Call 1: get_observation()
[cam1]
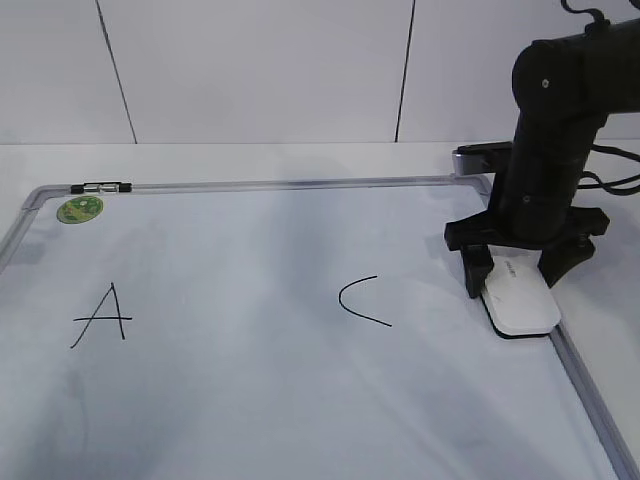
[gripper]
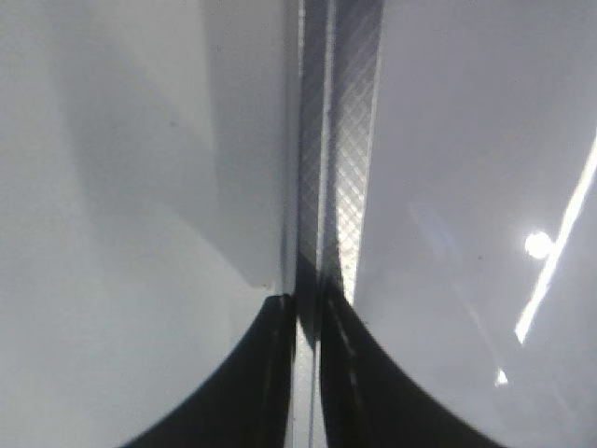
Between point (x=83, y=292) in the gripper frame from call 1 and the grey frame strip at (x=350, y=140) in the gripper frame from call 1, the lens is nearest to the grey frame strip at (x=350, y=140) in the gripper frame from call 1.
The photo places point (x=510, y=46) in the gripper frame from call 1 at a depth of 9.9 centimetres.
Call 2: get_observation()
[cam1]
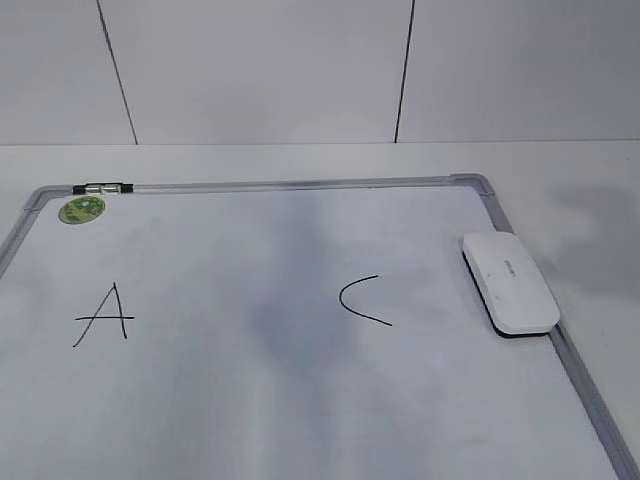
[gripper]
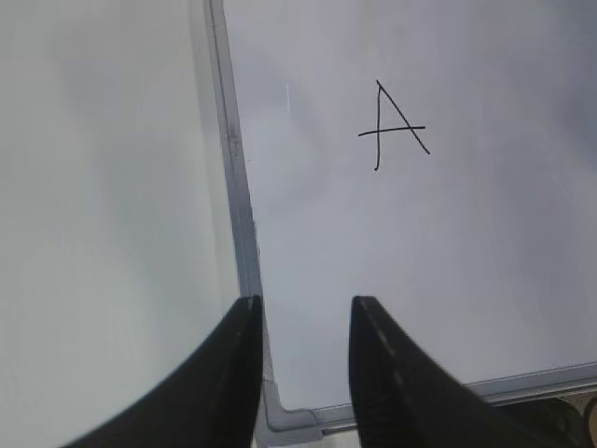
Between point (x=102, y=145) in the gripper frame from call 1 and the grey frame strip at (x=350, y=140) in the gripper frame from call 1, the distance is 5.7 centimetres.
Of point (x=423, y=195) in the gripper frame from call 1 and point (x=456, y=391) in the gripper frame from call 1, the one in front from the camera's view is point (x=423, y=195) in the gripper frame from call 1.
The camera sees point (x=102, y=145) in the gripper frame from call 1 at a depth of 10.6 centimetres.
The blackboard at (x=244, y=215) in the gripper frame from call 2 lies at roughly 37.4 centimetres from the camera.
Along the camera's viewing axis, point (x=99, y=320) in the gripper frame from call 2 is 35.9 centimetres out.
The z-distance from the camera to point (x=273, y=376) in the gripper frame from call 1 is 8.1 centimetres.
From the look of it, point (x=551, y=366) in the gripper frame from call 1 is 15.1 centimetres from the camera.
